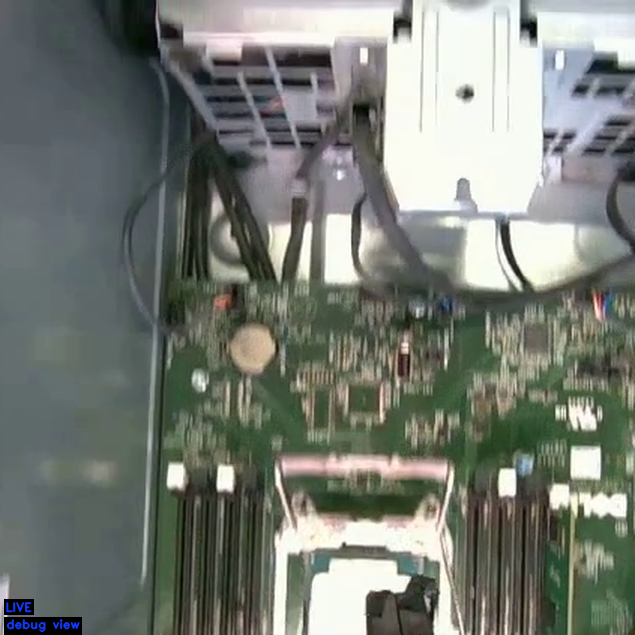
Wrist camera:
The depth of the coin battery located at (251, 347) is 25.7 cm.
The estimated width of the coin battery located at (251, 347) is 2.1 cm.
